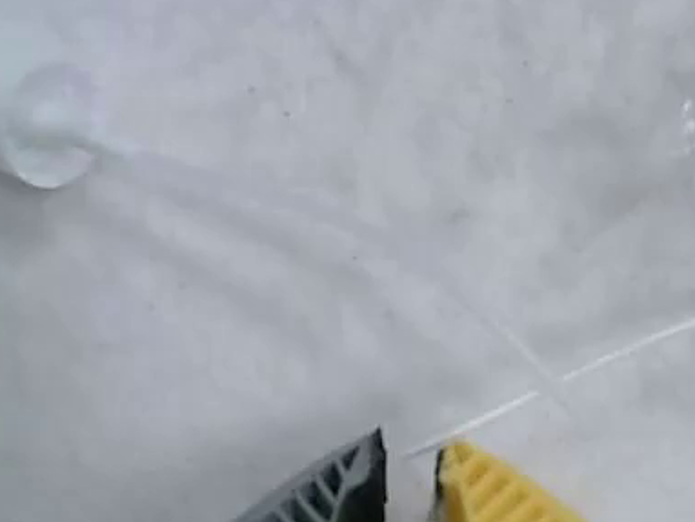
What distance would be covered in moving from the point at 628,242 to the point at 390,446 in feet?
0.189

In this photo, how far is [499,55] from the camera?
0.516 feet

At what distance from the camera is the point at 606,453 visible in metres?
0.141

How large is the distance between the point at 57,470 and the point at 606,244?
0.368 feet

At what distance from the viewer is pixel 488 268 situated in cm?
15.1

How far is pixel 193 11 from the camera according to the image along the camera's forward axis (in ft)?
0.579

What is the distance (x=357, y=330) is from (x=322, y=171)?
0.104 feet

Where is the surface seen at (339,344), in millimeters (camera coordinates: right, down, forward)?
(-2, 16, 153)

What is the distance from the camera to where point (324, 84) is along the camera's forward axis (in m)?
0.165

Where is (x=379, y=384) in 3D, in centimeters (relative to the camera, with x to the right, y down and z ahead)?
(0.6, 2.3, 15.0)

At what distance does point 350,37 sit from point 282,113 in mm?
20

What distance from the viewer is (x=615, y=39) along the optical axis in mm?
152

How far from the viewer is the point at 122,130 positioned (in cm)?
17.4

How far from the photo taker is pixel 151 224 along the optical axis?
0.169 metres

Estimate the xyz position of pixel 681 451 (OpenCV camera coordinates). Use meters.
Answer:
(0.059, 0.034, 0.139)

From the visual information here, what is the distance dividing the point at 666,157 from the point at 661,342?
34 millimetres

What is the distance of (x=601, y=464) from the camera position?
0.140m

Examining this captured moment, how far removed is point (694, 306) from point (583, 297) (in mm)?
20
